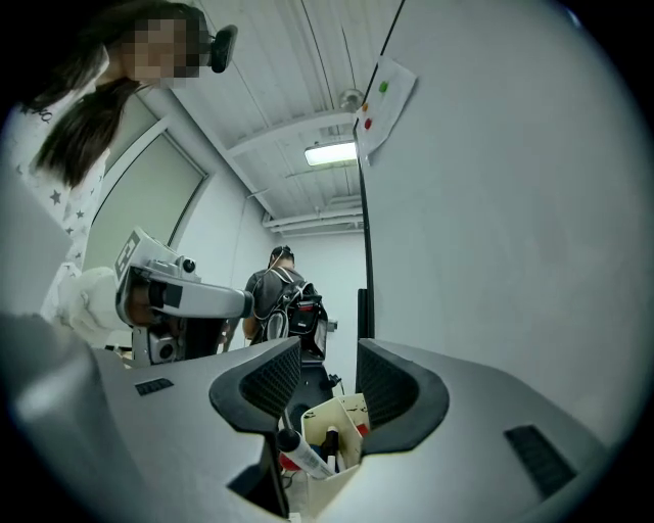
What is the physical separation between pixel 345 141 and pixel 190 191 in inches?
68.48

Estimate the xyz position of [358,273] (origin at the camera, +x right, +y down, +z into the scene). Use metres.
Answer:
(0.411, 0.185, 2.076)

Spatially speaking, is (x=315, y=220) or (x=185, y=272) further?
(x=315, y=220)

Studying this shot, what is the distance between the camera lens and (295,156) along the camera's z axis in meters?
1.56

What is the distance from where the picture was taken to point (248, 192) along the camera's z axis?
194.4 cm

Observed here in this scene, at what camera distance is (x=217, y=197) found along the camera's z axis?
1490 millimetres

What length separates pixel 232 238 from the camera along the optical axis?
1.74 meters

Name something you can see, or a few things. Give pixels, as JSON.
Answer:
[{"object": "holder box", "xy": [348, 420]}]

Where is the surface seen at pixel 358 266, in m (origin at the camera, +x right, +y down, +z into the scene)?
(0.417, 0.088, 2.107)

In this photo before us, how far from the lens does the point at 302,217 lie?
202.0 cm

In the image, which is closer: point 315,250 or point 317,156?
point 317,156

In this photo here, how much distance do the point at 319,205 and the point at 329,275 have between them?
102.9cm

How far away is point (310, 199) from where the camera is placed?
2.11 meters

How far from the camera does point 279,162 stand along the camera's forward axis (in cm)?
162.7

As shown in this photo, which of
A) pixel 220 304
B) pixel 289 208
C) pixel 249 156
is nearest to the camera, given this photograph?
pixel 220 304

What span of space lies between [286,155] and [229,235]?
3.825 feet

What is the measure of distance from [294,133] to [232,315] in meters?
1.62

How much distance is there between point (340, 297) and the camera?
6.631 ft
